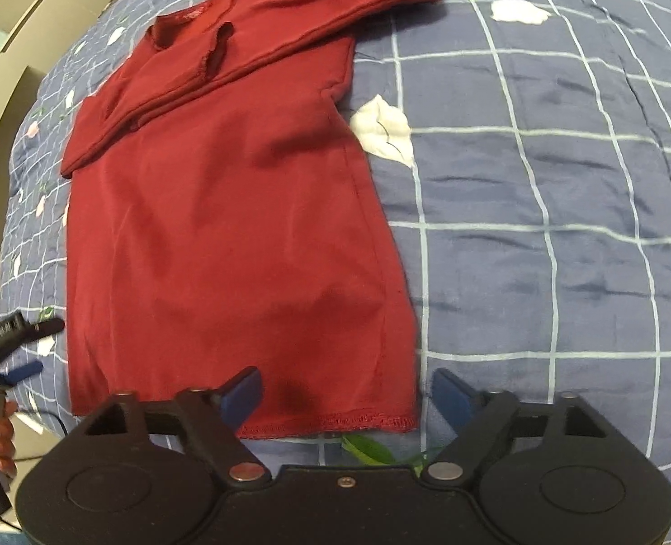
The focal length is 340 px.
(1) How far is the point at (363, 505) from where the picture was taken in cm? Number only.
Solution: 4.7
(2) Less than 47 cm from the camera: is that where the point at (432, 121) is? Write 1 for yes and 0 for no.
Solution: 1
(3) Is it more than 9.2 cm from the camera to the point at (437, 436)? Write 1 for yes and 0 for no.
Solution: 1
(4) Is the point at (194, 87) further away from the camera than the point at (297, 270)? Write 1 for yes and 0 for no.
Solution: 1
(5) Can you tell how far the point at (89, 361) is from the camera in cm? Number only.
Solution: 28.1
(6) Looking at this photo, what's the depth of the point at (631, 370) in cm? Number only.
Solution: 12.4
(7) Give an estimate of the distance between the point at (363, 505) and the point at (297, 270). Give it in cm. Number only.
Solution: 15.7
(8) How far do you reckon the point at (437, 436) is from the point at (194, 87) in cm? Number only.
Solution: 33.6
